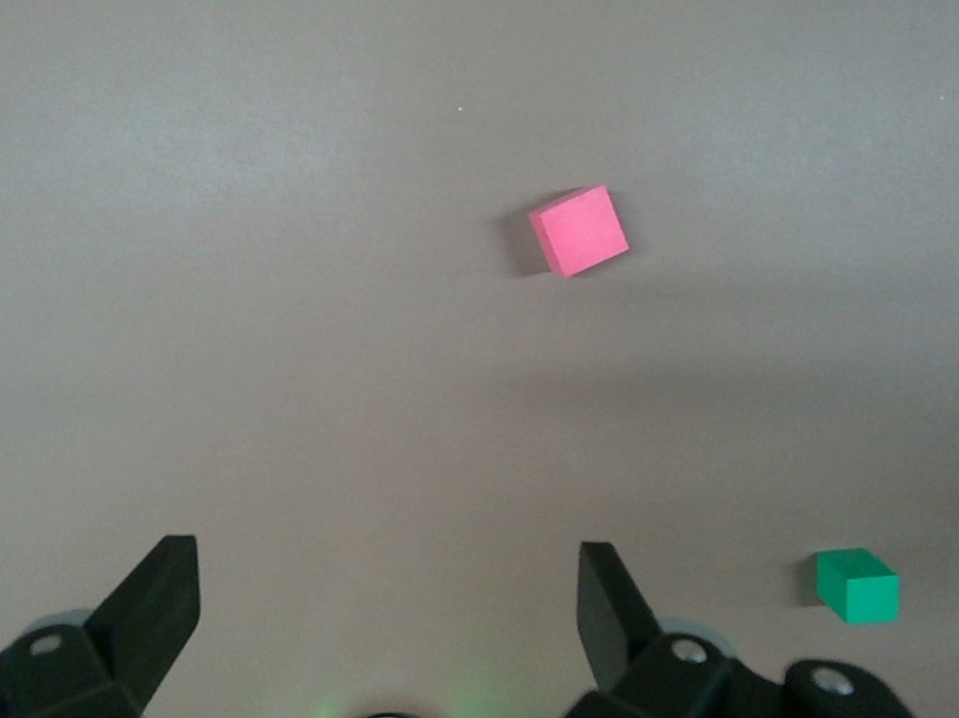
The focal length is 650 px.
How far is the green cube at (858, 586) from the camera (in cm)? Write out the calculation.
Real span ≈ 7.1 cm
Opposite edges: (858, 550), (858, 623)
Span in the image = 623 − 550 = 73 px
Distance from the camera = focal length × real span / span in the image = 650 × 7.1 / 73 = 63.2 cm
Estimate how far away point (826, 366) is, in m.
0.627
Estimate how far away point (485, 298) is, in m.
0.616
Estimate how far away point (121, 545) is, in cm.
66.6
